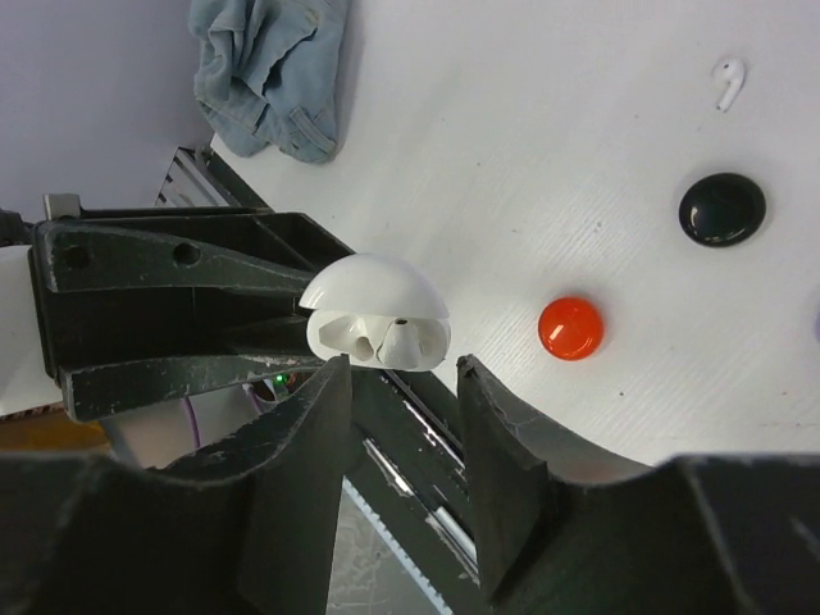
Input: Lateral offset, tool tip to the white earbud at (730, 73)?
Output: Right: 21.6 cm
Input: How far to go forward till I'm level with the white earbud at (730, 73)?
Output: 24.7 cm
